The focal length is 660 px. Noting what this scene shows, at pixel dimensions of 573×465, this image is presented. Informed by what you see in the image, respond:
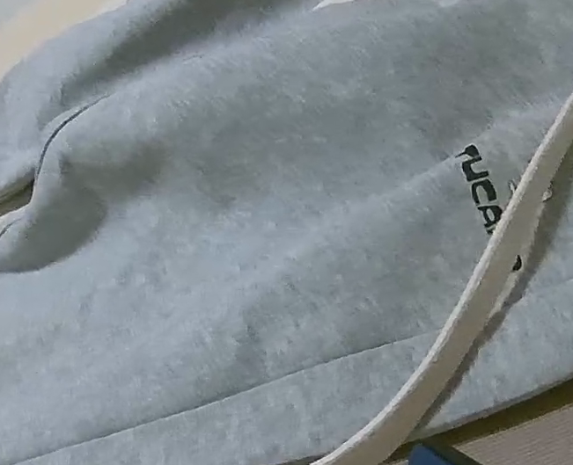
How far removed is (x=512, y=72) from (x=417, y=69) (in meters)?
0.039

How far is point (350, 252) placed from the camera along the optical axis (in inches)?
9.26

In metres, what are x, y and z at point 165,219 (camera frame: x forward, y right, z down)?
(0.313, -0.058, -0.007)

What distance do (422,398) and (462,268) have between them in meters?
0.045

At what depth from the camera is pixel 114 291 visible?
12.02 inches

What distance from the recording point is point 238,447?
0.724 ft

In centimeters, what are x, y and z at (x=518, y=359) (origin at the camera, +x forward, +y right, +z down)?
(19.1, 7.3, 3.8)

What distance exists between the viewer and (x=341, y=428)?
206mm

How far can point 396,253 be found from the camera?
225mm

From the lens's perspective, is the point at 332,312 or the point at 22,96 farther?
the point at 22,96

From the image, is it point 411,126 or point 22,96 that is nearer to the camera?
point 411,126

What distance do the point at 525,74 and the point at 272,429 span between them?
0.169 metres

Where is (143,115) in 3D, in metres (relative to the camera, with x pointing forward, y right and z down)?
(0.296, -0.066, -0.055)

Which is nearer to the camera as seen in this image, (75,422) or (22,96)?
(75,422)

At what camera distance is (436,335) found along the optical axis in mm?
208

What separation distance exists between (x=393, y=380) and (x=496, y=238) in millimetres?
57

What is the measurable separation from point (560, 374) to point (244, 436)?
110mm

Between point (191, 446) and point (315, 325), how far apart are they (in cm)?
6.4

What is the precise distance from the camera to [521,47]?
246 mm

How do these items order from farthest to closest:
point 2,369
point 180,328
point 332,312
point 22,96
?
1. point 22,96
2. point 2,369
3. point 180,328
4. point 332,312

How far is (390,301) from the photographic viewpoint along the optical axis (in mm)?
219

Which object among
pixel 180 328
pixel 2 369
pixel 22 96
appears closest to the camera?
pixel 180 328

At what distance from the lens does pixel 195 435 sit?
0.232m
